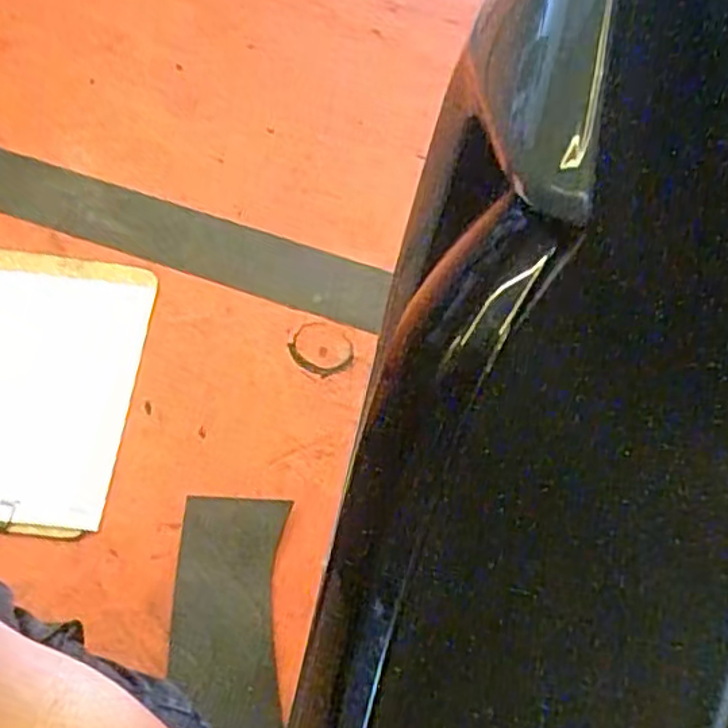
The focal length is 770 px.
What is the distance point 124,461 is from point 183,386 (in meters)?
0.106

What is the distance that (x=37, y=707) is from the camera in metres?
0.175

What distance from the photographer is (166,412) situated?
80.7 cm

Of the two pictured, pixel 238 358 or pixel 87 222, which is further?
pixel 87 222

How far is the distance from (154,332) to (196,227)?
0.587 ft

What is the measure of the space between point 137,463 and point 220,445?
86 millimetres

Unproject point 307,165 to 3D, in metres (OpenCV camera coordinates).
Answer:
(-0.089, -0.308, 1.186)

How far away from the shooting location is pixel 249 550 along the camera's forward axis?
0.719 metres

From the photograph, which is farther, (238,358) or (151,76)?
(151,76)

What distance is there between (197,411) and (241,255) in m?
0.225

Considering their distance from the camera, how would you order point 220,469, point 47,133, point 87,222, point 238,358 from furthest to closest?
point 47,133 → point 87,222 → point 238,358 → point 220,469

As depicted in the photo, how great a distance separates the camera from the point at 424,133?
111.2cm

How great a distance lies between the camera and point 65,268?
90.7 centimetres

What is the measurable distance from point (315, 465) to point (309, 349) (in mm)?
153

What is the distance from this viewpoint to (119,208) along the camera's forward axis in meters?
0.986

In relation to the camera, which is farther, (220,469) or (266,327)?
(266,327)

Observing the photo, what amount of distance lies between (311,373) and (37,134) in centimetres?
61.3

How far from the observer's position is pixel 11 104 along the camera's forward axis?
1.134 metres

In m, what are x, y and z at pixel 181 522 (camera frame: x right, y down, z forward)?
(-0.176, 0.152, 0.735)

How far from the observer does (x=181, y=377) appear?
2.752 ft

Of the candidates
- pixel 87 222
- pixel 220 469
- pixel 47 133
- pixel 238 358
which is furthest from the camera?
pixel 47 133

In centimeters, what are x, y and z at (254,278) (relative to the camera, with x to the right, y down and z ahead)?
(-13.4, -10.4, 93.0)

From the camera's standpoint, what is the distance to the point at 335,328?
0.908 meters
